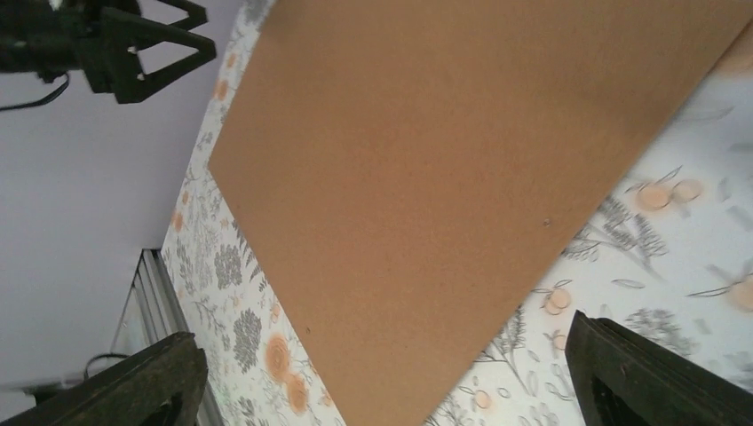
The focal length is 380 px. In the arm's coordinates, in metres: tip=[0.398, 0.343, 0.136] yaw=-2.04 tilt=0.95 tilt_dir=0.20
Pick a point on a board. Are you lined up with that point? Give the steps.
Board: pixel (427, 177)
Where the gripper would land if it went straight down: (557, 332)
Gap right in the picture ≈ -0.069 m
Gap up in the picture ≈ 0.094 m
Picture right, in the arm's axes = (cos(yaw), sin(yaw)) = (cos(-2.04), sin(-2.04)) = (-0.452, -0.892)
Picture up, in the arm's axes = (-sin(yaw), cos(yaw)) = (0.892, -0.452)
Move = gap right · picture right + gap up · picture up = -0.069 · (-0.452, -0.892) + 0.094 · (0.892, -0.452) = (0.115, 0.019) m
New position = tip + move = (0.398, 0.343) + (0.115, 0.019) = (0.513, 0.362) m
Length of the move = √(0.115² + 0.019²) = 0.117 m
Lined up (within 0.02 m)? 0.117 ≥ 0.02, so no
